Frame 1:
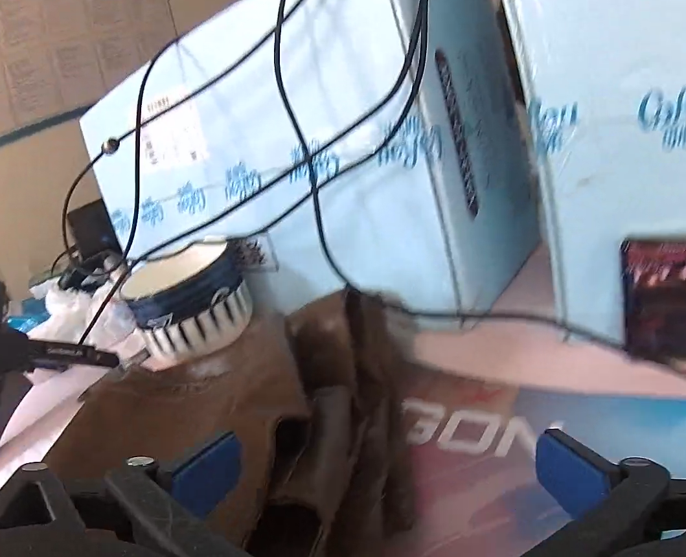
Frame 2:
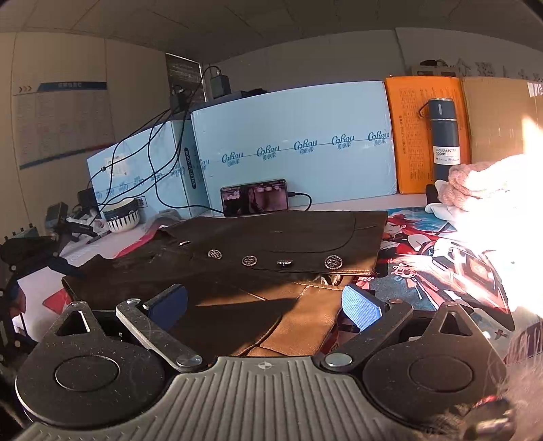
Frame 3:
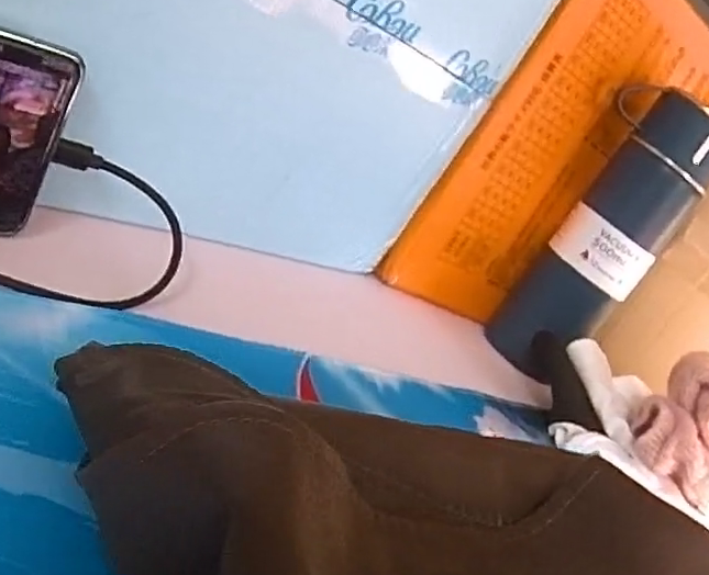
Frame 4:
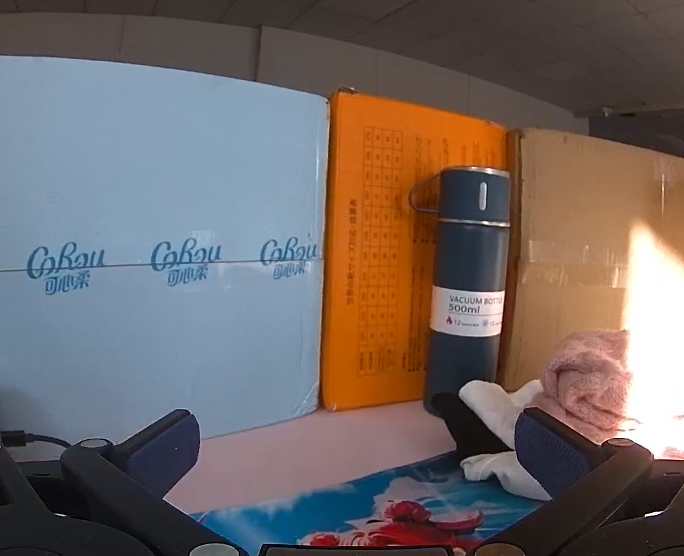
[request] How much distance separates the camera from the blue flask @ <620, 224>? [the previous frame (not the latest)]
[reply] 0.513 meters
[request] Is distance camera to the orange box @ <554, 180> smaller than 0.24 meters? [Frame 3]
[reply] no
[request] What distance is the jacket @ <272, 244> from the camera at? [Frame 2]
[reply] 0.365 meters
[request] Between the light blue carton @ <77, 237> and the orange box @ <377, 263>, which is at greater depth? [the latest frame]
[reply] the orange box
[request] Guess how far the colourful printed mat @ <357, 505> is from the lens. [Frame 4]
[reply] 0.267 meters
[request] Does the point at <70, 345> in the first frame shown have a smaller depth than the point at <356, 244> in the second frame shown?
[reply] no
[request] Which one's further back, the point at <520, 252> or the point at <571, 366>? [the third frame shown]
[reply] the point at <520, 252>
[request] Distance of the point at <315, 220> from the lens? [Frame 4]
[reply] 0.393 meters
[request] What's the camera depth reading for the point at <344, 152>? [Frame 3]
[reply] 0.430 meters
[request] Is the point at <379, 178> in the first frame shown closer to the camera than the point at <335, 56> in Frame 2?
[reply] yes
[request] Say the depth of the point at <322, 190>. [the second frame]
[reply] 0.564 meters
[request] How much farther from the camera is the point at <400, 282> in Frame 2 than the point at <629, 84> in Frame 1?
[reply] 0.031 meters
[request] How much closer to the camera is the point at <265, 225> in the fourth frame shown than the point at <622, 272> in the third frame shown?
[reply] 0.157 meters
